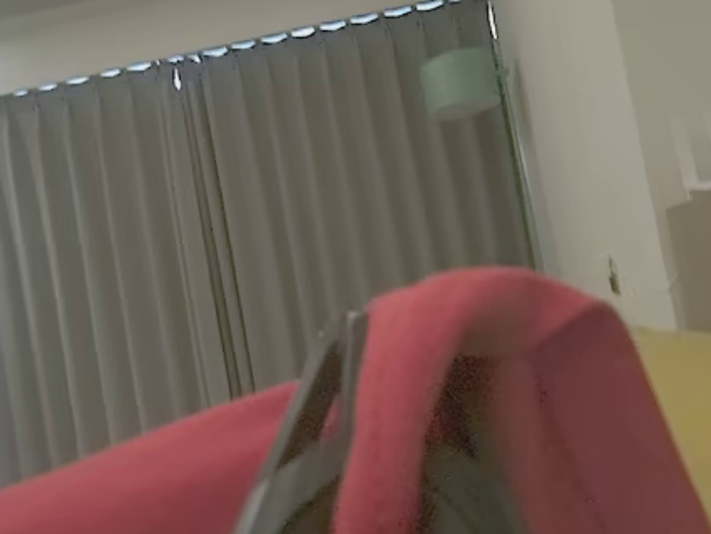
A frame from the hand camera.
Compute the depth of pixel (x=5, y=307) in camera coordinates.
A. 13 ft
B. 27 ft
A.
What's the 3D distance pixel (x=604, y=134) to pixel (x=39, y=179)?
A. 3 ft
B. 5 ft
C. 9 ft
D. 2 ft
C.
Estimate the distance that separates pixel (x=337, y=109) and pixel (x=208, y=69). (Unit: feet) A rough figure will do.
2 ft.
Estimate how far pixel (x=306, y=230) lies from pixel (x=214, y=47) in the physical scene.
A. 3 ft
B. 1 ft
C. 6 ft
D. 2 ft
A.
